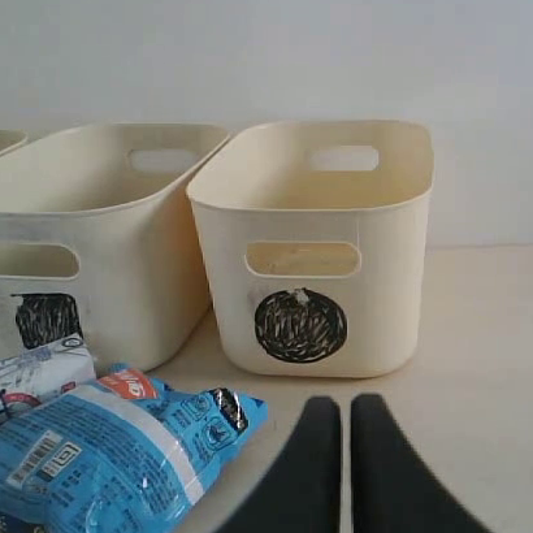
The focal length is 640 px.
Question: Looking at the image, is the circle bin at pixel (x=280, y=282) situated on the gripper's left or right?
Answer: left

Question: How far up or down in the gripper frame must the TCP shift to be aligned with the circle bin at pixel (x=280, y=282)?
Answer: 9.3 cm down

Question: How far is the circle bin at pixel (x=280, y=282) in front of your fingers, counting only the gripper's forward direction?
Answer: 31.3 cm

